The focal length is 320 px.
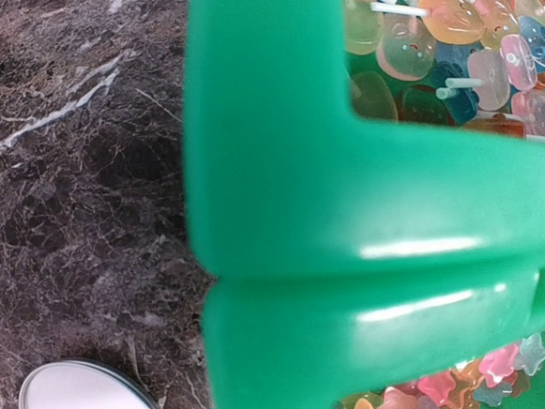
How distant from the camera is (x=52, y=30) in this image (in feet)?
0.439

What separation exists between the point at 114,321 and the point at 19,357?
68mm

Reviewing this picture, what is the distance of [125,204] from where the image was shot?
0.443ft

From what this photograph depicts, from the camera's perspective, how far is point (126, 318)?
13.1cm

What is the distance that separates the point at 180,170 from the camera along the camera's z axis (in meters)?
0.140

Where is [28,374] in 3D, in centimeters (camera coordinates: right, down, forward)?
(-13.1, 9.0, 12.0)

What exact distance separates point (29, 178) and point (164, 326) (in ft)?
0.328

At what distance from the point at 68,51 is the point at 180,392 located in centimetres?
18.4

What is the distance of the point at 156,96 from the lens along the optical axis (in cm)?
14.0

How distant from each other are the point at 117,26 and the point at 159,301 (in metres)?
0.141

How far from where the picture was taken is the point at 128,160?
137 millimetres

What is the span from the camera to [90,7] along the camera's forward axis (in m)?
0.138

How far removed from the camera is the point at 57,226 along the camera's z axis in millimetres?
130

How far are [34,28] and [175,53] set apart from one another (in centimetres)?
9.6

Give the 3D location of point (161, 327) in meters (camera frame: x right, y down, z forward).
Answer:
(-0.050, 0.056, 0.133)

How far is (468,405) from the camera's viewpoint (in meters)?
0.101

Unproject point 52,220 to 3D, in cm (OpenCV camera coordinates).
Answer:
(-10.5, 0.7, 12.9)

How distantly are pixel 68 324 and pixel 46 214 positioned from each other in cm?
5.4
